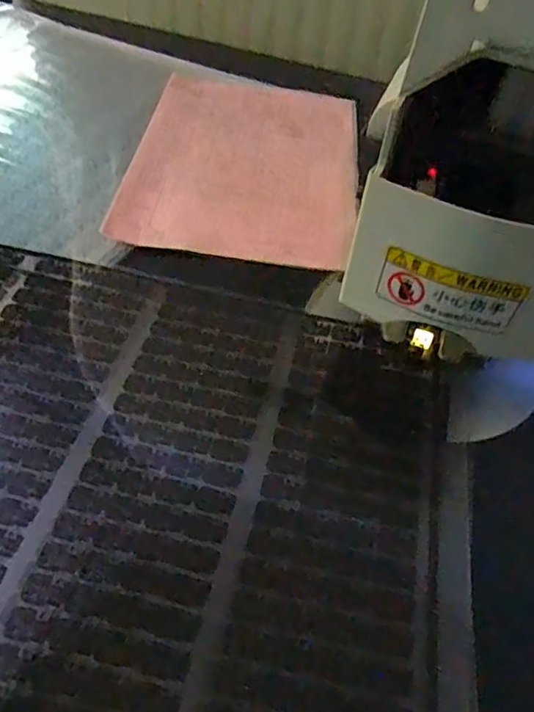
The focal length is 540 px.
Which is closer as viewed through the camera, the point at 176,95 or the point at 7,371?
the point at 7,371

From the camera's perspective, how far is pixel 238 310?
0.406 meters

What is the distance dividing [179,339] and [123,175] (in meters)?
0.205

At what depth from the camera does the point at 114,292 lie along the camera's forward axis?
1.328ft

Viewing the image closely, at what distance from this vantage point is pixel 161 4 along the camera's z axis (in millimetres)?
877

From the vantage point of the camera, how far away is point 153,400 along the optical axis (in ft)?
1.148

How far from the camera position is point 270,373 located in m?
0.371

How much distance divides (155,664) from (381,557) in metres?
0.126

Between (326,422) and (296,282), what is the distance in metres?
0.131

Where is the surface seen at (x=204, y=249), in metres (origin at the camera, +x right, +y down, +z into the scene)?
(-0.052, -0.088, 0.449)

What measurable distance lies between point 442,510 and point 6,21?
0.811m

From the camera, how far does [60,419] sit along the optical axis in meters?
0.334

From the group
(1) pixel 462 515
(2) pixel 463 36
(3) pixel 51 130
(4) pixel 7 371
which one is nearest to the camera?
(2) pixel 463 36

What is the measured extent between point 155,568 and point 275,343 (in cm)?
17.2

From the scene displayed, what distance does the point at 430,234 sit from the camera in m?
0.285

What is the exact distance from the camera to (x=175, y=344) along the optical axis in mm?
380

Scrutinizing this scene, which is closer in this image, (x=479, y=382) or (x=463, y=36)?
(x=463, y=36)

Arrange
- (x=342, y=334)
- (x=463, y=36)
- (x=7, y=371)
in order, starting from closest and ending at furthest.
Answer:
(x=463, y=36)
(x=7, y=371)
(x=342, y=334)

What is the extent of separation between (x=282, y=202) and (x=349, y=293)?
7.80 inches

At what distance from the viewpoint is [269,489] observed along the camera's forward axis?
314 millimetres

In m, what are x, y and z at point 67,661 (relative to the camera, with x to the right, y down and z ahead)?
(-0.093, 0.143, 0.254)

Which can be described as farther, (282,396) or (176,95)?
(176,95)

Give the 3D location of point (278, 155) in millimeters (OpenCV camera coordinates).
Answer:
(11, -202, 546)
